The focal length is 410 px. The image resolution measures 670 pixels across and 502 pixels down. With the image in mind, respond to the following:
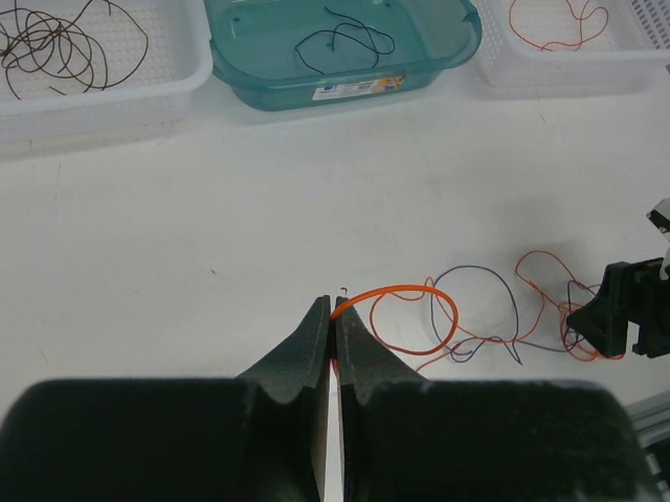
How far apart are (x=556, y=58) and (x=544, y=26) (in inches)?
8.28

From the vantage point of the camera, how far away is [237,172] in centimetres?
50.5

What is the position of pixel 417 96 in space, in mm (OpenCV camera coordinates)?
(115, -231, 588)

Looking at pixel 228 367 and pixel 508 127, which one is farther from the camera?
pixel 508 127

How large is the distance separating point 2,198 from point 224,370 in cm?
31.1

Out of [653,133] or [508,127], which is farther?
[653,133]

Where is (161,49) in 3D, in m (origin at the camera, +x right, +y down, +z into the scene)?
(-0.228, -0.270, 0.528)

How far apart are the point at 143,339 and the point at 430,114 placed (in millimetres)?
470

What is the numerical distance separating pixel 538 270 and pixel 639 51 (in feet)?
1.082

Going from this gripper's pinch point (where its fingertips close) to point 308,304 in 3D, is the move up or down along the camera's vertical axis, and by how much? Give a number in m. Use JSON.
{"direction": "down", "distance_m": 0.037}

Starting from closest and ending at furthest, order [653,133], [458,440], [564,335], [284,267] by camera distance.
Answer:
[458,440]
[284,267]
[564,335]
[653,133]

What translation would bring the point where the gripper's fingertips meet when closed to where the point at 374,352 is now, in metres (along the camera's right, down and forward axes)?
(0.010, 0.004, -0.058)

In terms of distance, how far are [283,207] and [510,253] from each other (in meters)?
0.301

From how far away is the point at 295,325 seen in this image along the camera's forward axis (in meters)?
0.462

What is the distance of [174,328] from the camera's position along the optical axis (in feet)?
1.438

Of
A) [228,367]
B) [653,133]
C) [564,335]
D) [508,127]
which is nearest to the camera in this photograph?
[228,367]

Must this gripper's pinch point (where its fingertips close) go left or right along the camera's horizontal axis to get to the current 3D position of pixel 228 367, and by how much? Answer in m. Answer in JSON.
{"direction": "left", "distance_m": 0.114}

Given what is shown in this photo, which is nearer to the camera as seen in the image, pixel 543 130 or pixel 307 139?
pixel 307 139

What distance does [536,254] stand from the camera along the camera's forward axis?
0.545m

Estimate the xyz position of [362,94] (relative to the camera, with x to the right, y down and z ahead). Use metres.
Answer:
(0.033, -0.215, 0.541)

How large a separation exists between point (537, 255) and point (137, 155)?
523mm

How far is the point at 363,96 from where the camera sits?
0.552 metres

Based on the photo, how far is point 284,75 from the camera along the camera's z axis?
55.8cm

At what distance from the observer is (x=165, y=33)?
53.5 cm

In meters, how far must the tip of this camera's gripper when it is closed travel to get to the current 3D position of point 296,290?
0.328

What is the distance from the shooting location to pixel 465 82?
24.14 inches

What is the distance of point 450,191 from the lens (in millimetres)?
551
